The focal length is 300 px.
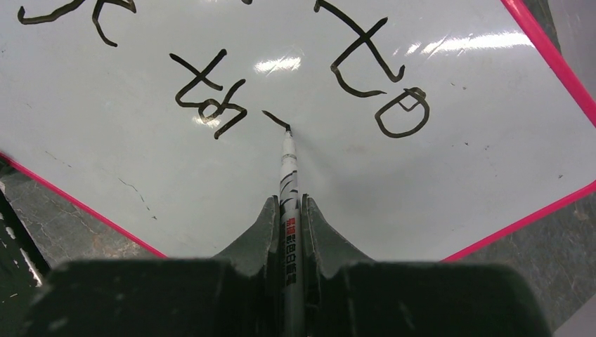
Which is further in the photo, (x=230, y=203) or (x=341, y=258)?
(x=230, y=203)

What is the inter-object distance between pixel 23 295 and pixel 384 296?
13.68 inches

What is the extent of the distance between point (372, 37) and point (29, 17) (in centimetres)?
19.5

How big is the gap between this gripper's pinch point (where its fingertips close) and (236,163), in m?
0.07

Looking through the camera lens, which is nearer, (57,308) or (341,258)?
(57,308)

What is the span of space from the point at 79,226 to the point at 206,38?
8.55 inches

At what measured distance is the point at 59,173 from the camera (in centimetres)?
23.2

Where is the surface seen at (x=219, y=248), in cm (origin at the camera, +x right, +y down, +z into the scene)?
(-6.4, 6.6, 25.4)

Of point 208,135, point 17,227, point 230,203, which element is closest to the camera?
point 208,135

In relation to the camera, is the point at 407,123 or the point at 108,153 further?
the point at 108,153

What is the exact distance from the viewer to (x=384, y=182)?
0.20m

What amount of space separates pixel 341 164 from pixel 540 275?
18.18 inches

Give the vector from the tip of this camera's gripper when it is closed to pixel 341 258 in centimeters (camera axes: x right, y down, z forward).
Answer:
(1.3, 0.6, -7.3)

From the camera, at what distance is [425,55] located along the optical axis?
0.517 ft

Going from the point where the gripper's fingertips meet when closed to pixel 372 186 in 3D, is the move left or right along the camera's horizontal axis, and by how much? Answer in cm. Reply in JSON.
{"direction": "right", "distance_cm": 5.2}

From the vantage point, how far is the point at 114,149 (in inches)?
8.46

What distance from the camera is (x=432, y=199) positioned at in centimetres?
20.2

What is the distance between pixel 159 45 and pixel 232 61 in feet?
0.14

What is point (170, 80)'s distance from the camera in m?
0.18

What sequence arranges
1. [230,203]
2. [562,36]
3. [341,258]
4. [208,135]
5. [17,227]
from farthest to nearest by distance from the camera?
1. [562,36]
2. [17,227]
3. [230,203]
4. [208,135]
5. [341,258]

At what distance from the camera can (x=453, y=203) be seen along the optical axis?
0.662 ft

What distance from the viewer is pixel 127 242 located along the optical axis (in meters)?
0.28

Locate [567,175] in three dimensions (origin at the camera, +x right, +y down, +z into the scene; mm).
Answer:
(163, 4, 181)

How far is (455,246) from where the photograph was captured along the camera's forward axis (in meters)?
0.22

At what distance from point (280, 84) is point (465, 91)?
0.10 metres

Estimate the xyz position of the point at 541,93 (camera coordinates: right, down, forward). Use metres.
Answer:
(0.130, -0.040, 0.159)

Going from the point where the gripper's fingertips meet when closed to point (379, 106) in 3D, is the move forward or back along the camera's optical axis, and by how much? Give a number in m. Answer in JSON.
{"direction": "forward", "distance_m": 0.025}
